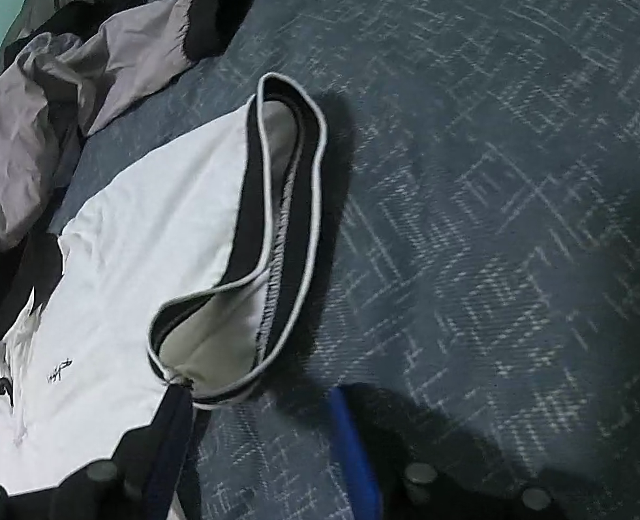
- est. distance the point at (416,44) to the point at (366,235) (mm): 82
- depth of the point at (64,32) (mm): 443
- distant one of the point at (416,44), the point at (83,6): point at (83,6)
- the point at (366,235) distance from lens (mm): 138
